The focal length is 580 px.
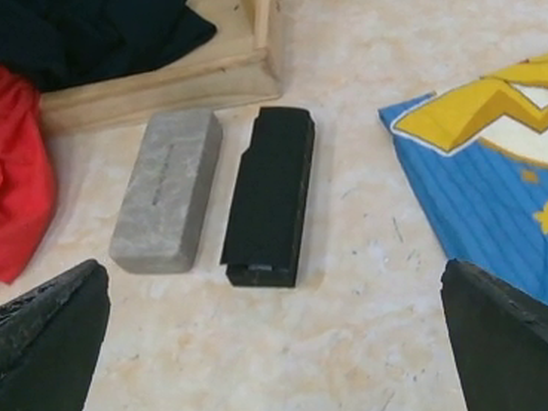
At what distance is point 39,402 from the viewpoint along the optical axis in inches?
4.30

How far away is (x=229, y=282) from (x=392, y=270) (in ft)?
0.433

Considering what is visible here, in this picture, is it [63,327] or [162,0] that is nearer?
[63,327]

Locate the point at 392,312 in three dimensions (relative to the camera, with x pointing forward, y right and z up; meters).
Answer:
(0.426, 0.087, -0.078)

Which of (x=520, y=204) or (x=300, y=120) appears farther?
(x=300, y=120)

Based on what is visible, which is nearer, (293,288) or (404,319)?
(404,319)

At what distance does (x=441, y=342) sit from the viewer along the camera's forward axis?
0.404 meters

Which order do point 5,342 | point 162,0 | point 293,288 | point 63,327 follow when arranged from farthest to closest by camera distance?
1. point 162,0
2. point 293,288
3. point 63,327
4. point 5,342

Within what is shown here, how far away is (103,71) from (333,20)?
252mm

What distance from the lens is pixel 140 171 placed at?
20.69 inches

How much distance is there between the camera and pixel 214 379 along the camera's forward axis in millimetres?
435

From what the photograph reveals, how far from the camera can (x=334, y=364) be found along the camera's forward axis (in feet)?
1.366

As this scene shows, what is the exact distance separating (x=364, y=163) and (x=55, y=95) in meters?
0.323

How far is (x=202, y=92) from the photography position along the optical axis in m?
0.574

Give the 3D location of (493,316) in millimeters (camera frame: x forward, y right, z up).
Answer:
(113, 43, -22)

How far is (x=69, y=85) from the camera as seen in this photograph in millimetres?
603

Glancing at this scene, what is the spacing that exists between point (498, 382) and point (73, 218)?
0.510 metres

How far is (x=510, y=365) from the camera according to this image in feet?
0.347

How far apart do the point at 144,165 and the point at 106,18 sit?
0.200 metres

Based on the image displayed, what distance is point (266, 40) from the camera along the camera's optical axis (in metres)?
0.549

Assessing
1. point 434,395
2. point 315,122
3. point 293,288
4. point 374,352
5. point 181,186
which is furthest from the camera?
point 315,122

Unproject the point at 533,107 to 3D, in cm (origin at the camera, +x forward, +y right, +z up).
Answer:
(46.4, 21.2, 8.0)

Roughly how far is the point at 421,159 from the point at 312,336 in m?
0.165
